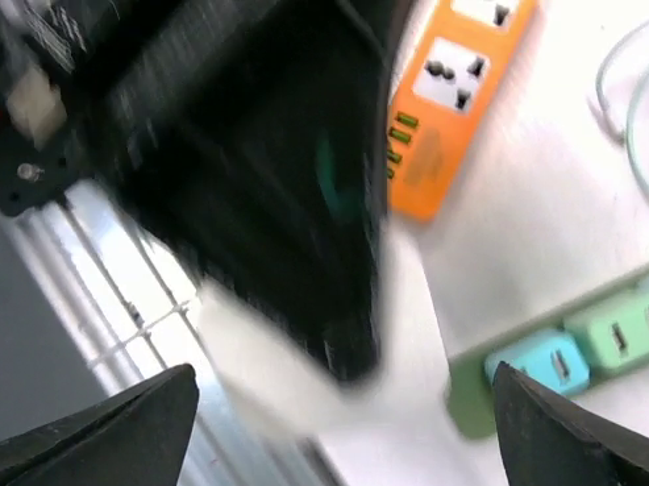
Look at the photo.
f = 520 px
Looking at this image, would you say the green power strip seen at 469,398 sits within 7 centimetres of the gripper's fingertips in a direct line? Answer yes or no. No.
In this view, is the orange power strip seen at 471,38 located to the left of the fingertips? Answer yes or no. No.
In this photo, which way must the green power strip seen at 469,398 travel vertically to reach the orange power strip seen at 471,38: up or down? Up.
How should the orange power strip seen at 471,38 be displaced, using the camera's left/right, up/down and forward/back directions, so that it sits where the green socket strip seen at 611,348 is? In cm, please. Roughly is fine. Right by 5 centimetres, down by 17 centimetres, back by 5 centimetres.
